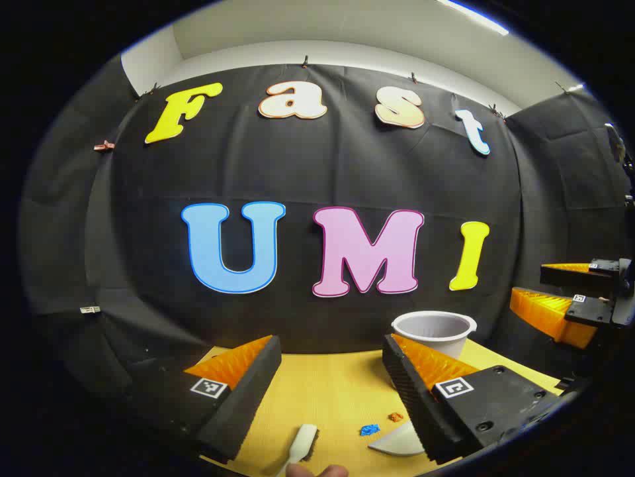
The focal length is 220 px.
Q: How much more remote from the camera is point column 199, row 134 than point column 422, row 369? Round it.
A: approximately 0.48 meters
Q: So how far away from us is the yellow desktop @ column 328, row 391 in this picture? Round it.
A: approximately 0.48 meters
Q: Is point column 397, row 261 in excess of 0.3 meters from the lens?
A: yes
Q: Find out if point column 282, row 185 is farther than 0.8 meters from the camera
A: no
